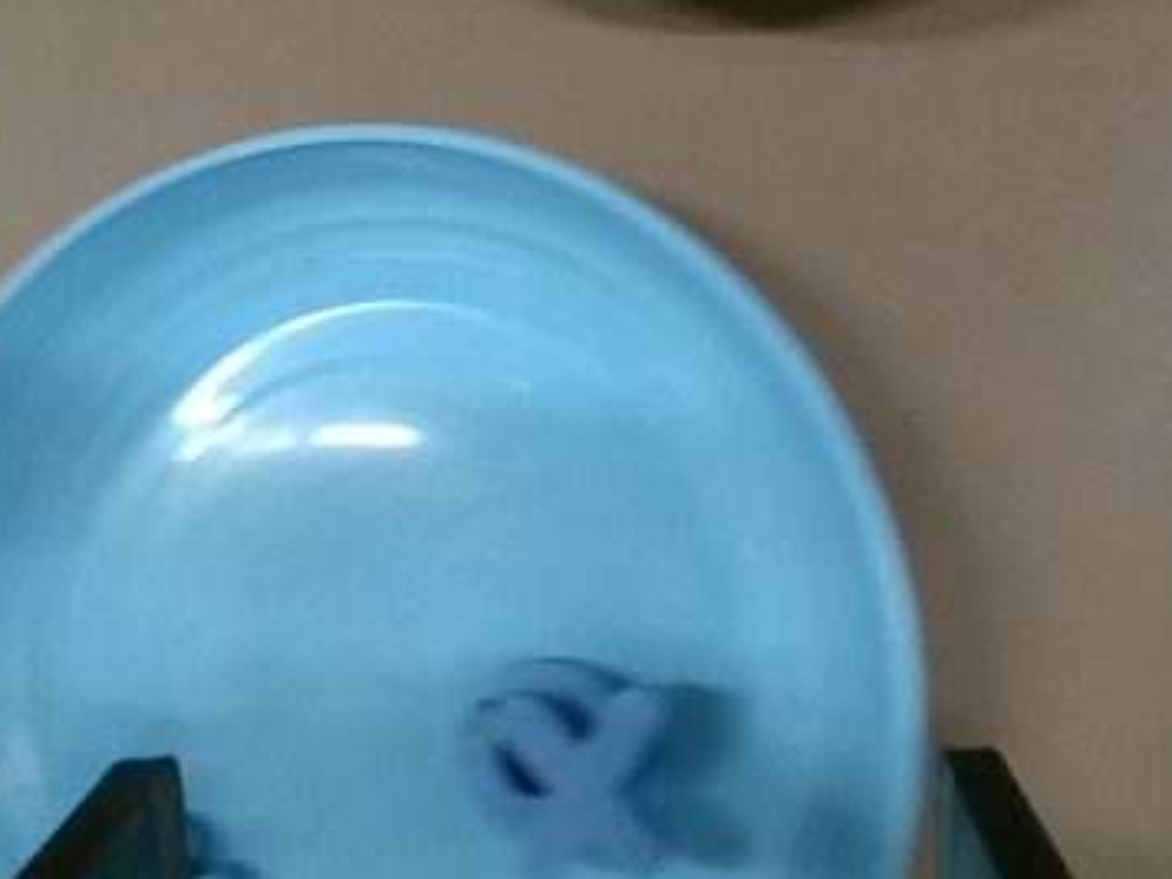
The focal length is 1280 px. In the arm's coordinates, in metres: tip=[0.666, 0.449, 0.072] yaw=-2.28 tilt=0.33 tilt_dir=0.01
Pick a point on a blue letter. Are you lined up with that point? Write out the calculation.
Blue letter: pixel (574, 775)
Spot straight below the gripper: (656, 693)
Gap right in the image ≈ -0.015 m
Gap up in the image ≈ -0.014 m
Image right, in the arm's axes = (cos(yaw), sin(yaw)) = (cos(-2.28), sin(-2.28)) = (-0.651, -0.759)
Image up, in the arm's axes = (-sin(yaw), cos(yaw)) = (0.759, -0.651)
Move = gap right · image right + gap up · image up = -0.015 · (-0.651, -0.759) + (-0.014) · (0.759, -0.651) = (-0.001, 0.020) m
Target = tip + move = (0.666, 0.449) + (-0.001, 0.020) = (0.665, 0.469) m
Distance to move = √((-0.001)² + 0.020²) = 0.02002 m
Lined up (within 0.02 m)? 0.02002 ≥ 0.02, so no
